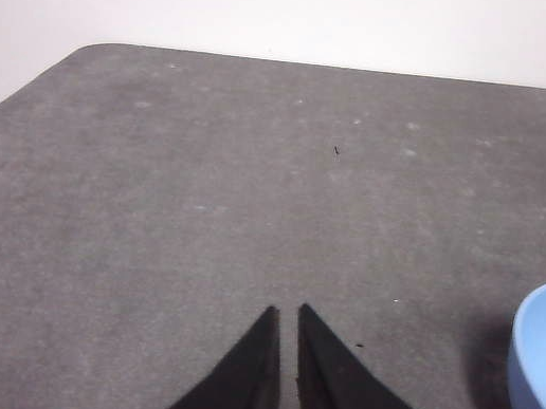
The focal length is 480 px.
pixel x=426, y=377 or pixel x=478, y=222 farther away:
pixel x=478, y=222
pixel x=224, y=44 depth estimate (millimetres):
693
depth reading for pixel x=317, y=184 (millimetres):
419
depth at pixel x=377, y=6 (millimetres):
656
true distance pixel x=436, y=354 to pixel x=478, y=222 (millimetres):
157
